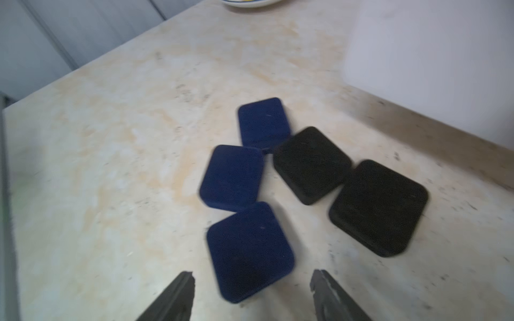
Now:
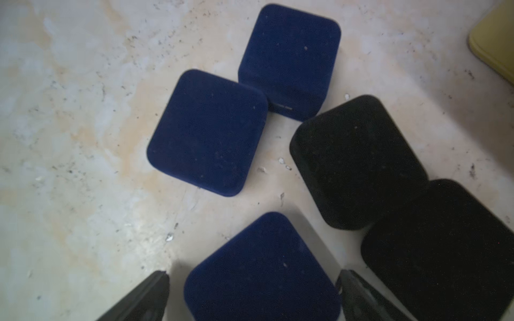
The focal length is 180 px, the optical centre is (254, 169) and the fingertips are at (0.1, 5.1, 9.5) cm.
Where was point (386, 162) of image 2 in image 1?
[324, 157]
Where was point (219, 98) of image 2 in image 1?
[235, 156]
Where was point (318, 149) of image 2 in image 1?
[285, 159]
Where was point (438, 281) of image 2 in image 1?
[368, 214]
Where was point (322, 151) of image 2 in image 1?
[287, 159]
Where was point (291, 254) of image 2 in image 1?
[267, 222]
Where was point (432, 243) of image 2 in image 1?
[362, 195]
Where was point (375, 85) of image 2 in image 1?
[321, 121]
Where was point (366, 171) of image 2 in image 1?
[314, 164]
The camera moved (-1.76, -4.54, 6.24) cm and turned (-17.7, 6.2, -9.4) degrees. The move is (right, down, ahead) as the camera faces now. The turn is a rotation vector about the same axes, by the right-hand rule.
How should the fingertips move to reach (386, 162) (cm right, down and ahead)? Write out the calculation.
In image 1: (324, 157)
Lens distortion: small
Corrected for the turn = (324, 157) rotated by (17.7, -6.2, 9.4) degrees = (311, 111)
Shift in x = 311 − 386 = -75 px
Pixels from centre = 311 − 254 = 57 px
Depth = (focal length × move right − pixels from centre × move ahead) ÷ shift = (180 × (-1.76) − 57 × 6.24) ÷ (-75) = (-316.8 − 355.68) ÷ (-75) = -672.48 ÷ (-75) = 9.0 cm
Right of the camera = (x − centre x) × depth ÷ focal length = (386 − 254) × 9.0 ÷ 180 = 6.6 cm
Down from the camera = (y − centre y) × depth ÷ focal length = (162 − 169) × 9.0 ÷ 180 = -0.3 cm
From the fingertips = (right, down, depth) − fingertips = (6.6, -0.3, 9.0) − (0.1, 5.1, 9.5) = (6.5, -5.4, -0.5) cm
Between the fingers? no
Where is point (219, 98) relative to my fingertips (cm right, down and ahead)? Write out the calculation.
In image 1: (235, 156)
Lens distortion: small
Corrected for the turn = (235, 156) rotated by (17.7, -6.2, 9.4) degrees = (220, 91)
Shift in y = 91 − 98 = -7 px, too small to triangulate
Estimated depth ≈ 10.1 cm
Right of the camera ≈ -1.9 cm
Down from the camera ≈ -3.8 cm
From the fingertips = (right, down, depth) − fingertips = (-1.9, -3.8, 10.1) − (0.1, 5.1, 9.5) = (-2.0, -8.9, 0.6) cm
Between the fingers? no
